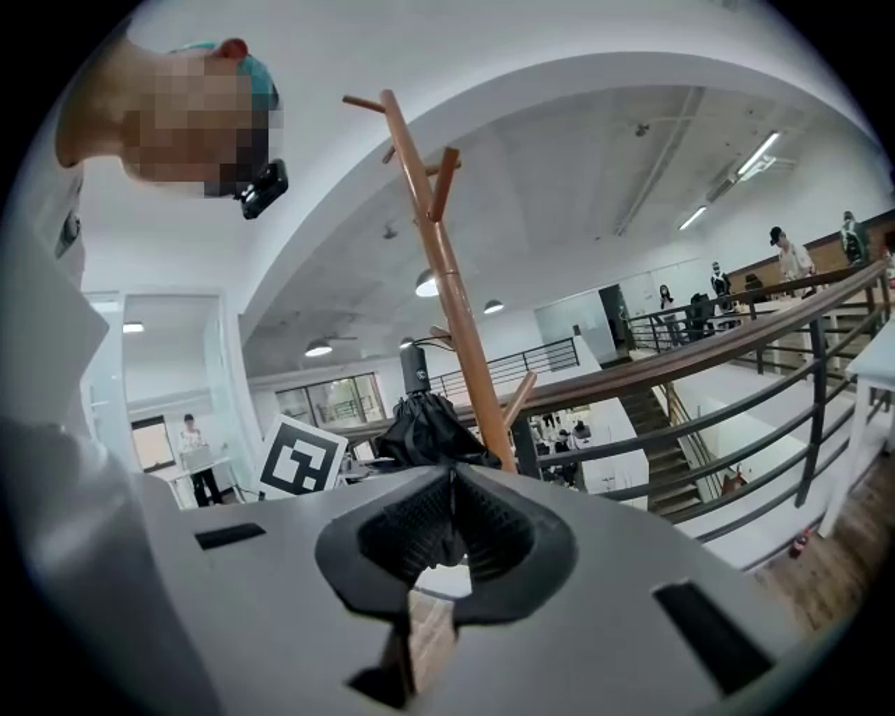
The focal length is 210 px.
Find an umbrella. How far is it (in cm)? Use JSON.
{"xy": [423, 424], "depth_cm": 23.1}
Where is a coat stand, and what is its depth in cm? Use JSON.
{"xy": [445, 273], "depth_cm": 24.7}
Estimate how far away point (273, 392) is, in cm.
385.8
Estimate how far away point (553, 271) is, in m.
4.98
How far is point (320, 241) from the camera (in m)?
1.16
